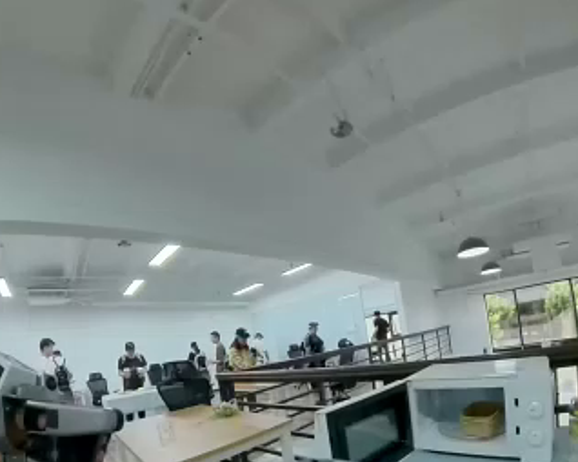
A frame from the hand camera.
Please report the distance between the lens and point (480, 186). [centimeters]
I'd estimate 435.6 cm.

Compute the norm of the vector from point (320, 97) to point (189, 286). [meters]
I'd say 4.780 m.

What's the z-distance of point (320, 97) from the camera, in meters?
Around 2.982 m.

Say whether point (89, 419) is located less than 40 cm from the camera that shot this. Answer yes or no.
Yes.

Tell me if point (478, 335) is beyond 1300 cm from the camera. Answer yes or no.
No.

